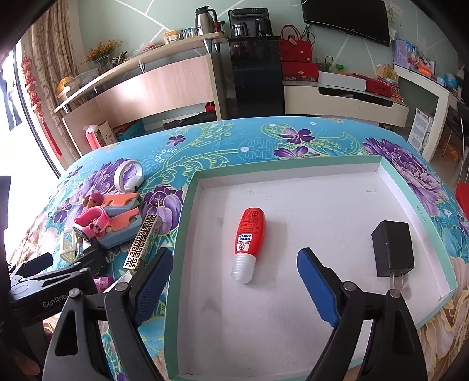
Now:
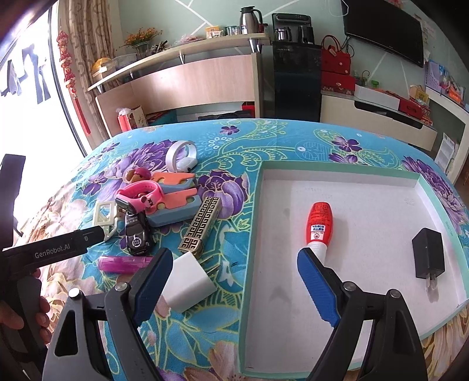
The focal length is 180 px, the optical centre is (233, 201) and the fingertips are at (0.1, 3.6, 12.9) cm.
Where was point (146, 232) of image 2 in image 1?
[99, 255]
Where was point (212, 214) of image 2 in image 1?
[150, 231]
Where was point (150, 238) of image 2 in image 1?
[104, 259]
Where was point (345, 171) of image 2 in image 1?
[289, 167]
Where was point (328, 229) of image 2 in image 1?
[256, 238]
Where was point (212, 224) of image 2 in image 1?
[151, 241]
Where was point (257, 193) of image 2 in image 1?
[186, 207]
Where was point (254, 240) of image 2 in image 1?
[181, 255]
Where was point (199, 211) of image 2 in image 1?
[140, 230]
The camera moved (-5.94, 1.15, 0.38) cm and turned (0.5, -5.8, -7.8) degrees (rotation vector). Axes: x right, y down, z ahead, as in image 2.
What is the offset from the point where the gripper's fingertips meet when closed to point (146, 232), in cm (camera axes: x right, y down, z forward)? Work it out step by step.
Same point in image 1: (99, 255)
Lens distortion: too large to triangulate
Depth by eye ≈ 18.3 cm
Right of the camera ≈ -9.8 cm
Down from the camera ≈ 3.5 cm
From the fingertips = (right, down, depth) - fingertips = (-9.8, 3.5, 18.3) - (0.1, 3.6, 12.9) = (-9.9, -0.1, 5.4) cm
If I closed now, would that point be between the fingertips? no
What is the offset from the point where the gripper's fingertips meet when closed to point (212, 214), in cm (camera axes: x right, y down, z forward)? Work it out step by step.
Same point in image 1: (150, 231)
Lens distortion: too large to triangulate
Depth by eye ≈ 20.1 cm
Right of the camera = (x - centre x) · depth / focal length = (212 - 233) · 20.1 / 180 = -2.3 cm
Down from the camera = (y - centre y) · depth / focal length = (214 - 201) · 20.1 / 180 = 1.5 cm
From the fingertips = (right, down, depth) - fingertips = (-2.3, 1.5, 20.1) - (0.1, 3.6, 12.9) = (-2.4, -2.1, 7.2) cm
If I closed now, would that point be between the fingertips? no
